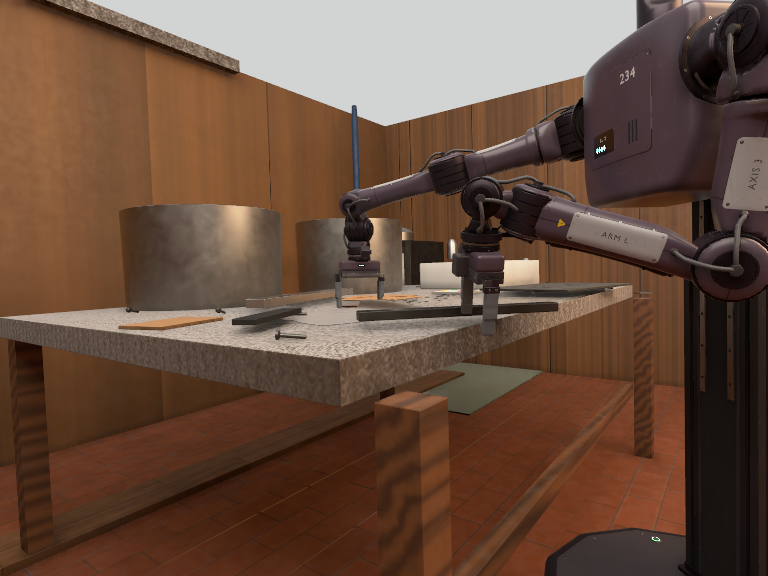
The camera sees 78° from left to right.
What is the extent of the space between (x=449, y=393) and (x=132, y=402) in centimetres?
198.5

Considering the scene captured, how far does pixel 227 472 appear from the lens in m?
2.033

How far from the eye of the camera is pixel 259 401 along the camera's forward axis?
324.1 centimetres

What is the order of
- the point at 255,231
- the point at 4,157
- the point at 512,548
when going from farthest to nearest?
the point at 4,157, the point at 255,231, the point at 512,548

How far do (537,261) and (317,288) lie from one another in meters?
1.219

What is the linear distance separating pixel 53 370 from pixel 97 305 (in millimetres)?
387

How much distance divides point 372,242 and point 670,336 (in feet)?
8.118

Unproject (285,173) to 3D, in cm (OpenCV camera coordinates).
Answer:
(-76.3, -88.7, 364.7)

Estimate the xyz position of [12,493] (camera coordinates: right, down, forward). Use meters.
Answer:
(-1.547, 0.856, 1.961)

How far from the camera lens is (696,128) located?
0.680 m

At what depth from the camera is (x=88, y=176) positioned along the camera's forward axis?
2538mm

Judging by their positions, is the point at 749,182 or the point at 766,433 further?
the point at 766,433

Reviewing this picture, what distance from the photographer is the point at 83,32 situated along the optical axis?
2.518m

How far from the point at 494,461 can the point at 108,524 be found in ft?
5.069

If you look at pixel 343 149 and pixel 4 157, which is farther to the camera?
pixel 343 149

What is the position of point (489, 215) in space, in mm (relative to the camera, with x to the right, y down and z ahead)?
(170, -117, 759)

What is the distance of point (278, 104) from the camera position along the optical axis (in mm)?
3590

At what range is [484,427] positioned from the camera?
2.588m

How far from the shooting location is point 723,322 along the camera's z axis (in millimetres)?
841

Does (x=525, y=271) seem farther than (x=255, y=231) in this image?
Yes

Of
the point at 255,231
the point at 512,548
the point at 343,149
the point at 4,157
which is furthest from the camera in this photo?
the point at 343,149

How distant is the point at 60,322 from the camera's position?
3.840ft

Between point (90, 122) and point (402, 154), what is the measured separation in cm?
271.9
